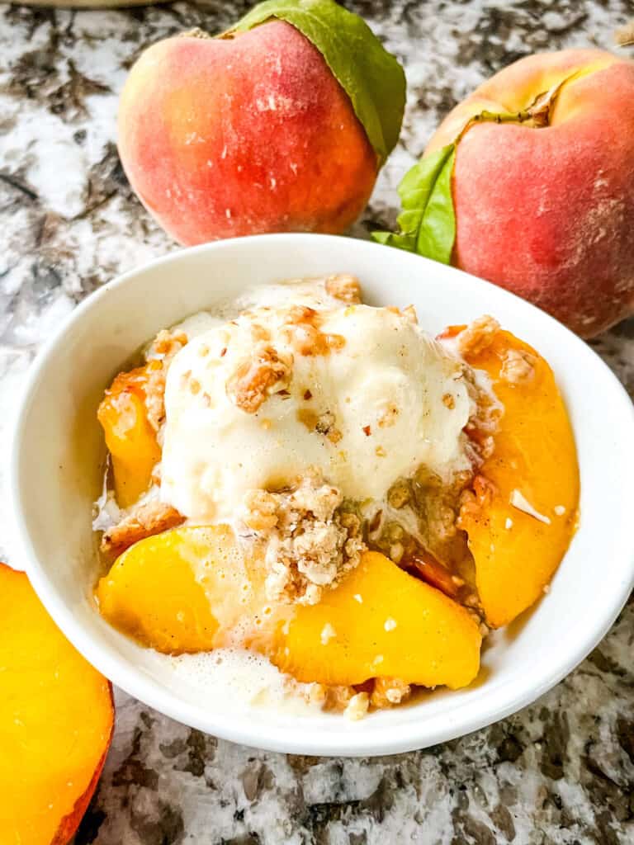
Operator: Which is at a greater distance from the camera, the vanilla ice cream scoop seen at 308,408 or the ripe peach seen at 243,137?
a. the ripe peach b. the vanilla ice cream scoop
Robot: a
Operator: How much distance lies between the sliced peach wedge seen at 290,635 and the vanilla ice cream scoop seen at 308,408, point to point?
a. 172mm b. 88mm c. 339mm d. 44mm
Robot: d
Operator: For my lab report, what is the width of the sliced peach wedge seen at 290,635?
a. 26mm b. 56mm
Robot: a
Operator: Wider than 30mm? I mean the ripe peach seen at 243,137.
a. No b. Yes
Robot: b
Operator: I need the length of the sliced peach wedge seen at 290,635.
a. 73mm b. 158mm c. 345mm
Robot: a
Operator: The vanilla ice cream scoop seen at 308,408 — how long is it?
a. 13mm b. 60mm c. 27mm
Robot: b
